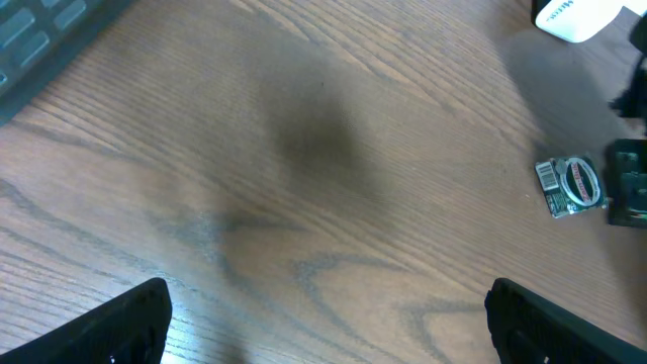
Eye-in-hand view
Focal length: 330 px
will need to grip the green packet seen at (569, 180), how wide is it
Measure in centimetres. Roughly is fine. Digits only. 7
Work out how far the green packet seen at (569, 180) is from the camera's viewpoint. Measure in centimetres. Roughly is fine. Digits only. 37
How much distance lies between the green packet seen at (569, 180) and the white barcode label seen at (544, 168), point to point? Measure in centimetres. Roughly is fine. Digits only. 3
